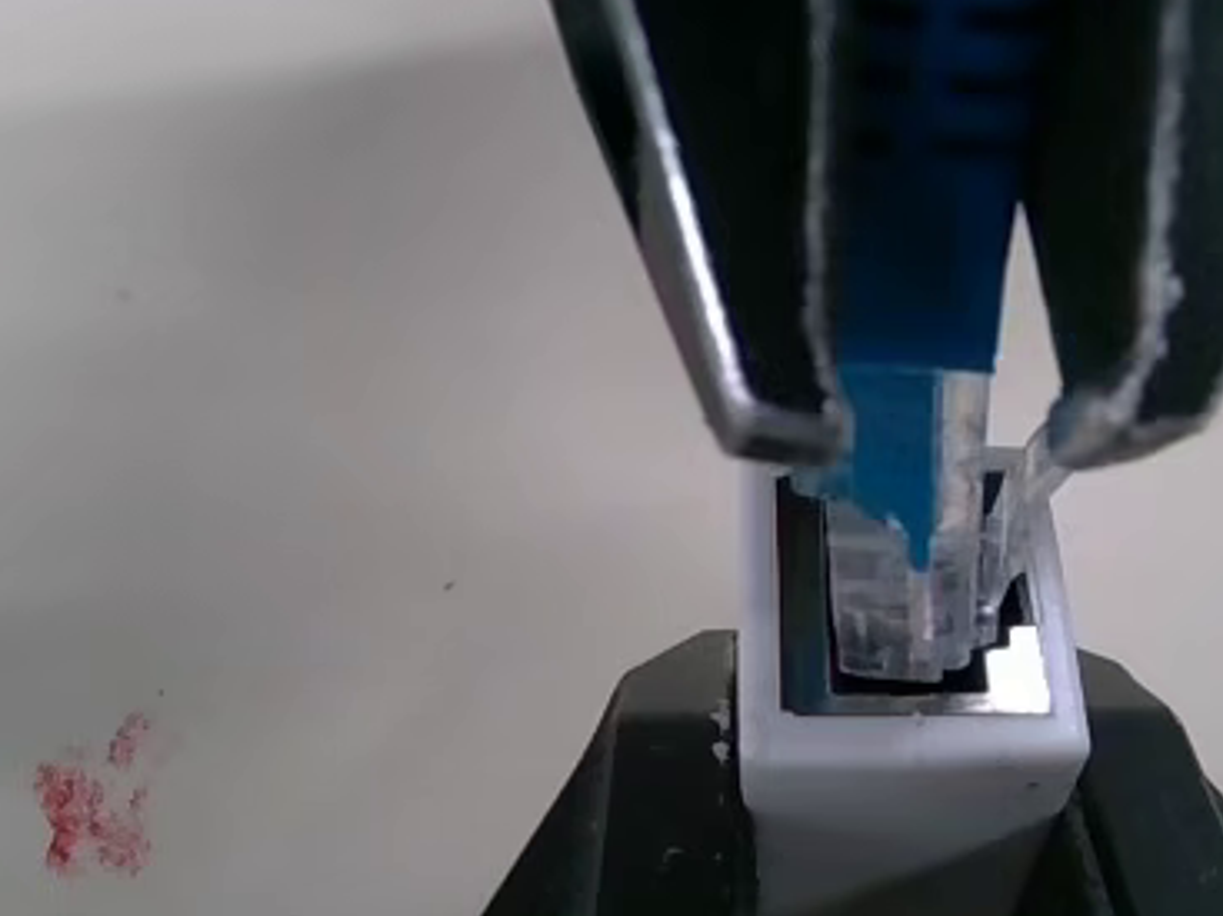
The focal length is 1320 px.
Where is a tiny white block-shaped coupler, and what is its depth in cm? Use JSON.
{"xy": [904, 807], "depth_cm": 7.2}
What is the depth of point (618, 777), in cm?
7.1
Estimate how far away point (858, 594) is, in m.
0.07
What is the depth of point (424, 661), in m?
0.11
